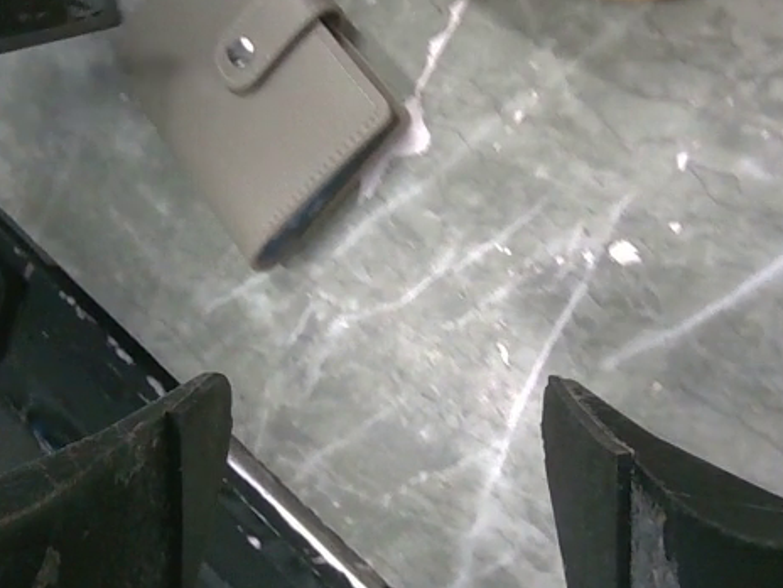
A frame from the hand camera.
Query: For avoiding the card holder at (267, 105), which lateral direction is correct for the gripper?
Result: right
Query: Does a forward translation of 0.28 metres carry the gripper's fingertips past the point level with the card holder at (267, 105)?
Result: yes
